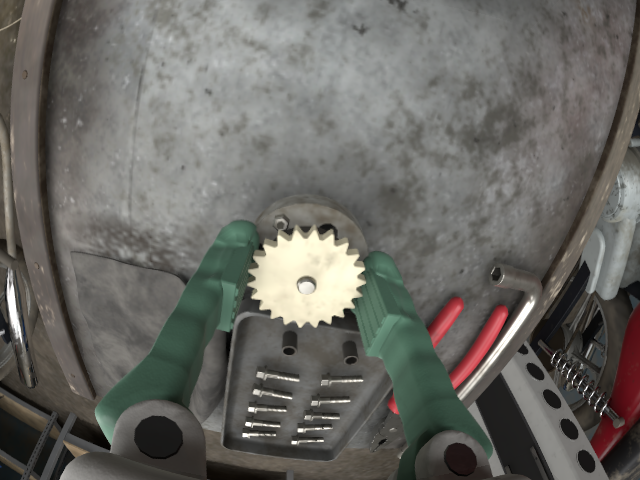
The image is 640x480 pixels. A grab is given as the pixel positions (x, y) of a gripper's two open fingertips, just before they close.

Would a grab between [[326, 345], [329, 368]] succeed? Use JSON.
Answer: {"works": false, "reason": "finger_hits_object"}

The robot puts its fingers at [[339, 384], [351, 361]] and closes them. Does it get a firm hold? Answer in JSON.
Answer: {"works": true}

